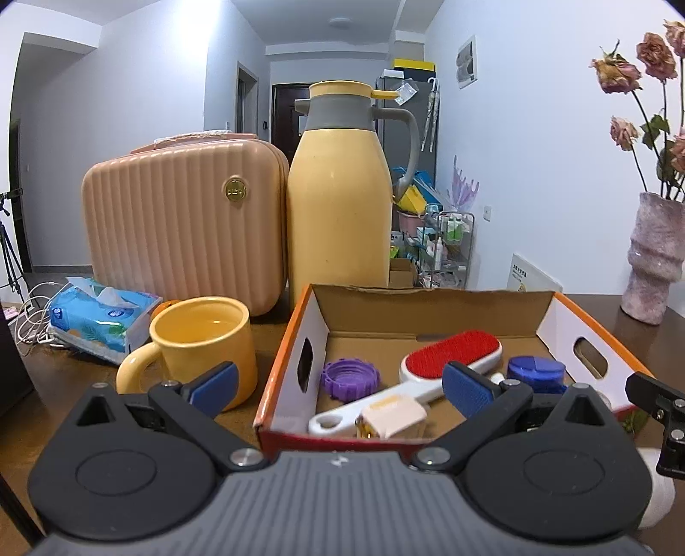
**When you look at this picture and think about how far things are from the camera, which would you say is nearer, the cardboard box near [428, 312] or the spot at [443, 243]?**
The cardboard box near [428, 312].

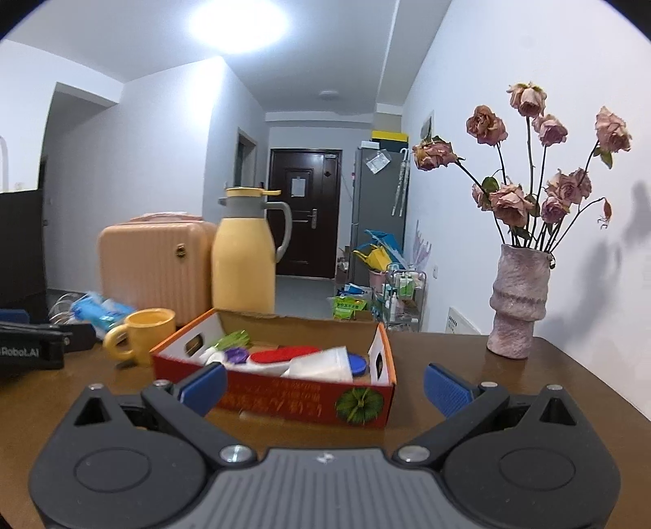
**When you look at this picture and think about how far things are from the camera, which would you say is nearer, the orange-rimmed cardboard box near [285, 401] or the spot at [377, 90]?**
The orange-rimmed cardboard box near [285, 401].

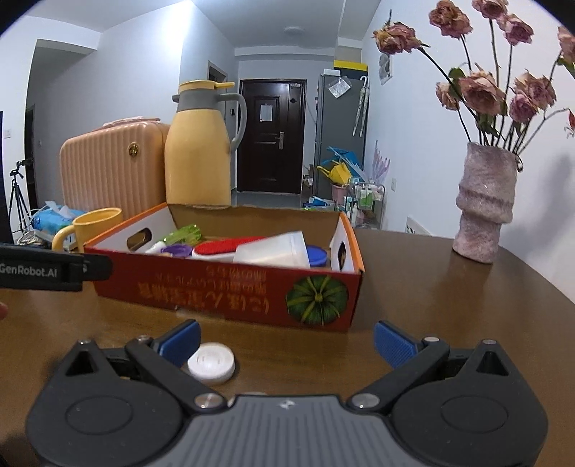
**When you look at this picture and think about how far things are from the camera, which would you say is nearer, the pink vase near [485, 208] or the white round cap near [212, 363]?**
The white round cap.

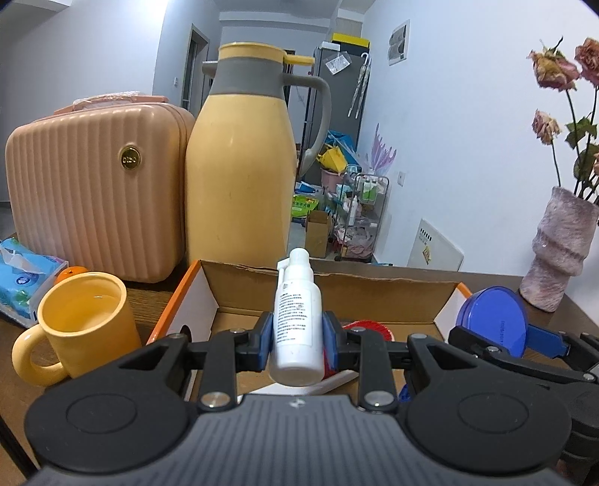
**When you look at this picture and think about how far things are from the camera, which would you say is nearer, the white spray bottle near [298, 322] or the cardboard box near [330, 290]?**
The white spray bottle.

